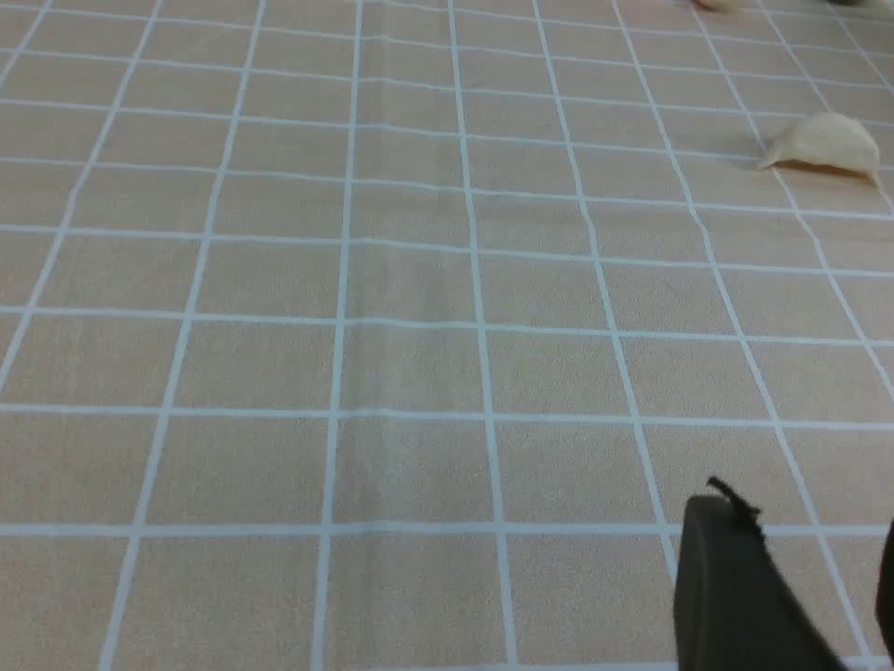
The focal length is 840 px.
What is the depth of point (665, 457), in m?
0.260
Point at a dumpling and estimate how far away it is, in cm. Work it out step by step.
Position in the image: (826, 138)
Endpoints: (818, 165), (824, 113)
Span in the image = sqrt((824 - 818)^2 + (165 - 113)^2) = 52 px
Actual span: about 2.5 cm
Depth = focal length * actual span / span in the image = 840 * 2.5 / 52 = 40.4 cm
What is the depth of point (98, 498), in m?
0.223
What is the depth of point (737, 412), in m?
0.277
